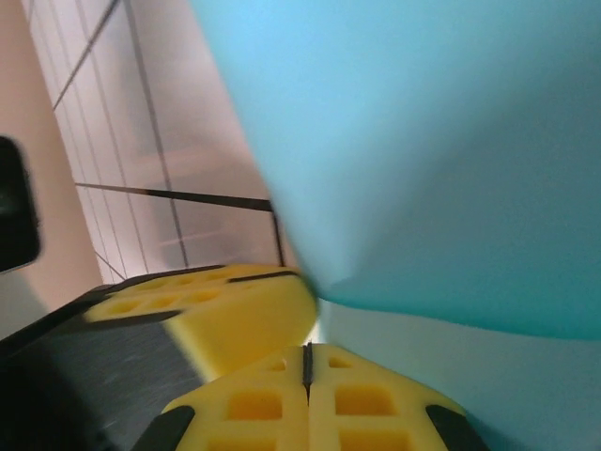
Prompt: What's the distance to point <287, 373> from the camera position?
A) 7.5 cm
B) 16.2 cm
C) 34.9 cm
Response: A)

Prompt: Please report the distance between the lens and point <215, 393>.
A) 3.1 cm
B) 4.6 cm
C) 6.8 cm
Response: C)

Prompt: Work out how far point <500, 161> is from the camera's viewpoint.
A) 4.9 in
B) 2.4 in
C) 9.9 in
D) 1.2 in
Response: B)

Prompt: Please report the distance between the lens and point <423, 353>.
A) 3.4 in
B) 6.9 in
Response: A)

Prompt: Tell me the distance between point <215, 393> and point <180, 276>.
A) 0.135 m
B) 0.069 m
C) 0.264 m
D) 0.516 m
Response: B)

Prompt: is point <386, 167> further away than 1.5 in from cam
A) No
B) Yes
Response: B)

